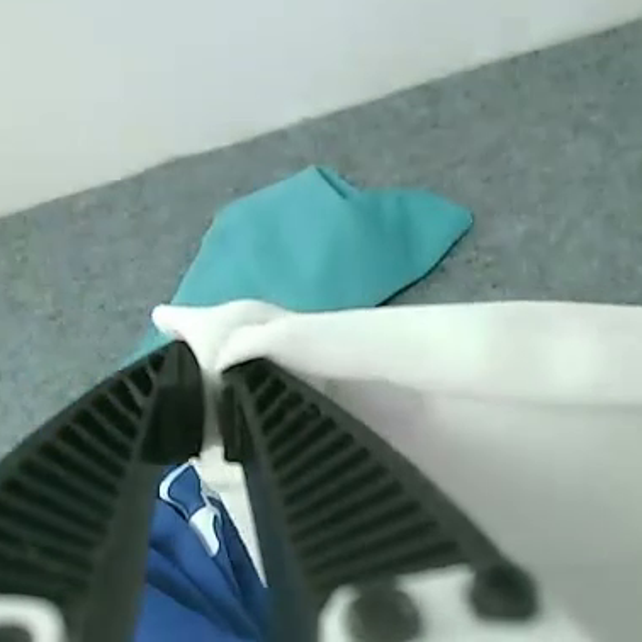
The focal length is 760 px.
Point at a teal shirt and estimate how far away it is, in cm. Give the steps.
Position in the image: (316, 252)
Edges: (204, 234), (455, 244)
Apparent size = √((455 - 204)² + (244 - 234)²) = 251 px
True size ≈ 15.2 cm
Distance from the camera = focal length · true size / apparent size = 760 · 15.2 / 251 = 46.0 cm
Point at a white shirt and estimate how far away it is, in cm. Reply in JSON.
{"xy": [529, 388], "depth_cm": 15.0}
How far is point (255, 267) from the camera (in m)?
0.438
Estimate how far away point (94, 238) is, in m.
0.569
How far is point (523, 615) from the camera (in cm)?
7.3
